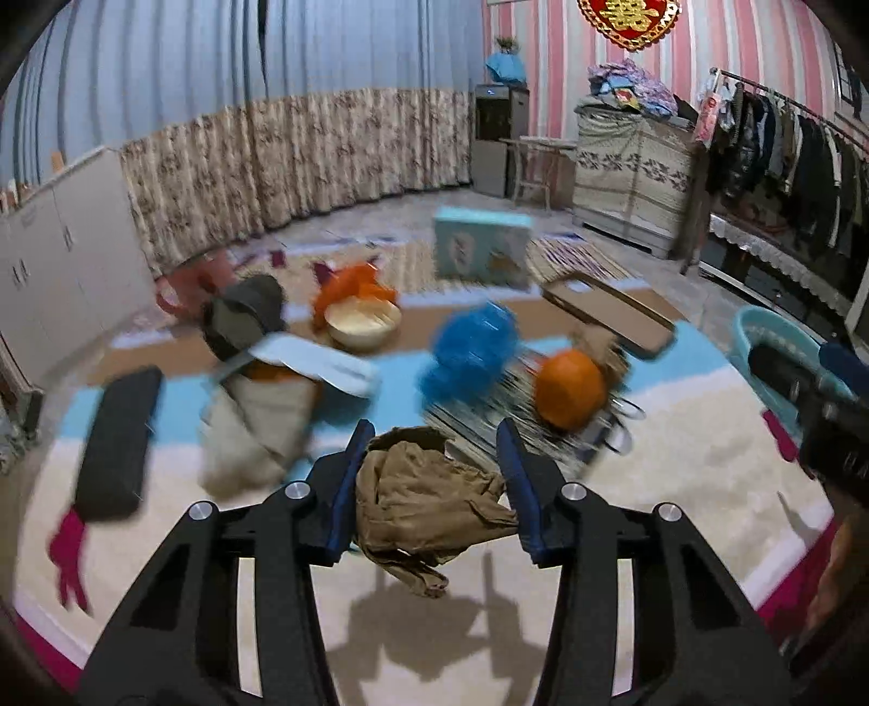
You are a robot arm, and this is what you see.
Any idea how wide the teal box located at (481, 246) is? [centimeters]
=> 10.3 centimeters
